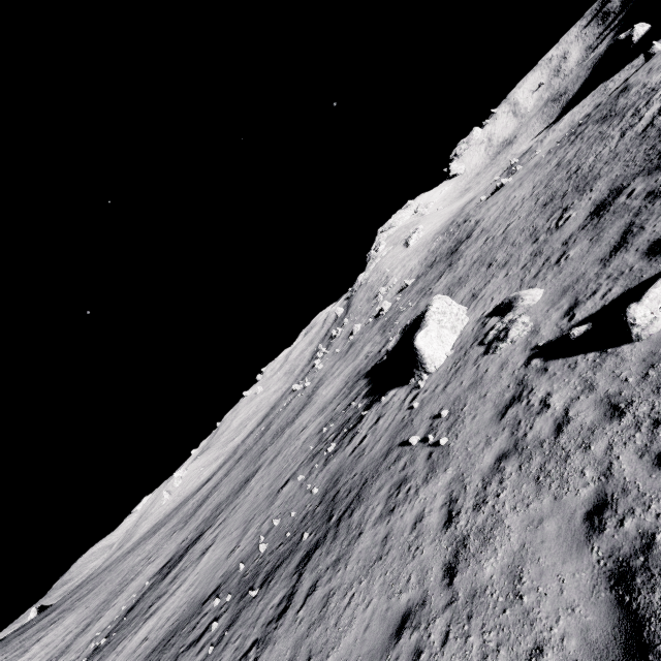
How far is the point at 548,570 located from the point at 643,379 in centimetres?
413

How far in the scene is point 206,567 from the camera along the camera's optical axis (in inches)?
778

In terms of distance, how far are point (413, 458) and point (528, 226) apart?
21.3m

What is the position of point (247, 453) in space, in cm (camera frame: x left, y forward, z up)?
(1242, 4938, -1844)

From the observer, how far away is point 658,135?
17.3m

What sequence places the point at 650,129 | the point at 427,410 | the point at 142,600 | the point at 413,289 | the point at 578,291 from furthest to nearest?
1. the point at 413,289
2. the point at 142,600
3. the point at 650,129
4. the point at 427,410
5. the point at 578,291

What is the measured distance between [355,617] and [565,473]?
218 inches

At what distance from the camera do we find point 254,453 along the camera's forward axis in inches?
1706

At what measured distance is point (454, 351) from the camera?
1584 cm

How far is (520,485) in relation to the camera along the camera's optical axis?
22.3ft

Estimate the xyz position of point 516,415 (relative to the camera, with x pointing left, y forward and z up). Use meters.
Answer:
(-4.83, 8.57, -2.21)

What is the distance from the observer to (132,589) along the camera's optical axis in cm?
3306

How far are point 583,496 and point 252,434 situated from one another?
73.6 meters

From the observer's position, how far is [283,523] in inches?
616

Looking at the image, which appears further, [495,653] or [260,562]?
[260,562]

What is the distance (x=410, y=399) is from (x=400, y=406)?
2.19 feet

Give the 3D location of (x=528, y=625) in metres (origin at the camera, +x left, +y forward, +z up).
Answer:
(-2.86, 4.77, -4.26)

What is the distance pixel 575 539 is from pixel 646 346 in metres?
4.54

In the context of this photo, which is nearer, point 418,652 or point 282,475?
point 418,652

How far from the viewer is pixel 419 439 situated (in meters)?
11.6

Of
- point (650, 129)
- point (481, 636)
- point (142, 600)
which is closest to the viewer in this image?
point (481, 636)

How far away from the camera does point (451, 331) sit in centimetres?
1728

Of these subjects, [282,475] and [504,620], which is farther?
[282,475]
